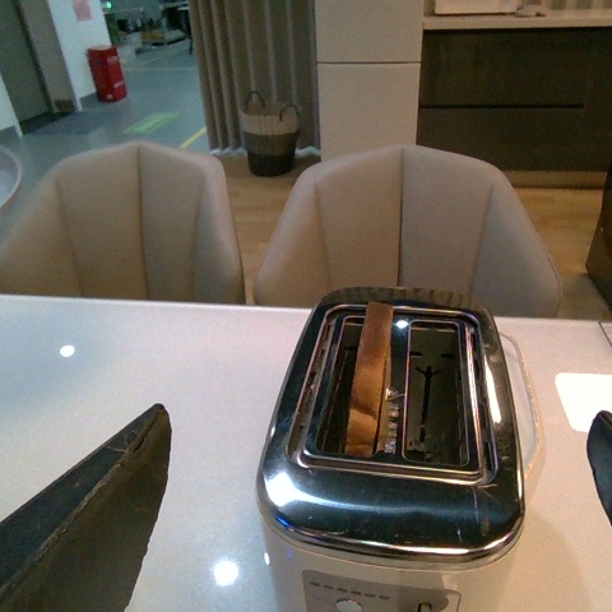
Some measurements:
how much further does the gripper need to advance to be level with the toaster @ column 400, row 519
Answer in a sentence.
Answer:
Measured along the approach axis, the fingertips are short of the toaster @ column 400, row 519 by 9.5 cm.
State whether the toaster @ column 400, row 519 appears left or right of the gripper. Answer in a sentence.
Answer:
Relative to my fingers, the toaster @ column 400, row 519 is on my right.
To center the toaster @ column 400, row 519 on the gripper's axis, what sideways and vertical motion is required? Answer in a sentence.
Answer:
The sideways and vertical offset from the gripper's axis to the toaster @ column 400, row 519 is 2.5 cm to the right and 15.2 cm down.
